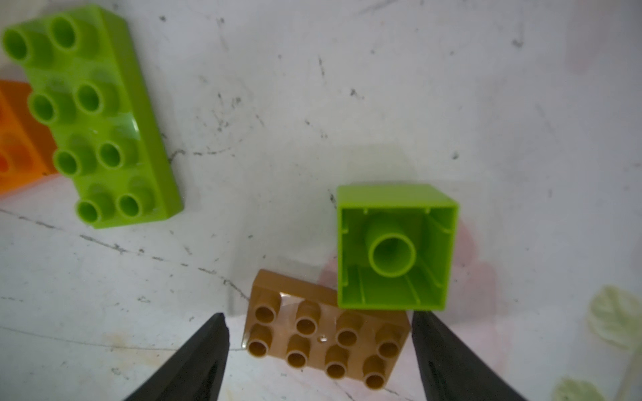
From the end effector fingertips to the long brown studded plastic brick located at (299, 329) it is 1.1 centimetres.
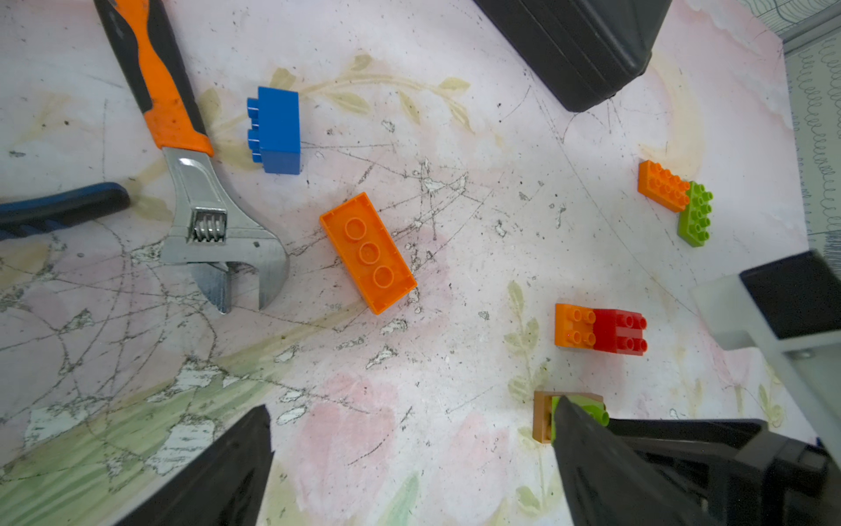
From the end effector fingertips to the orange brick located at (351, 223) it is 11.4 centimetres.
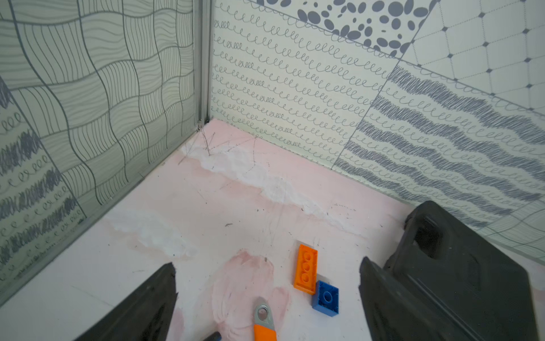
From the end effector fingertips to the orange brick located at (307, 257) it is 24.9 centimetres.
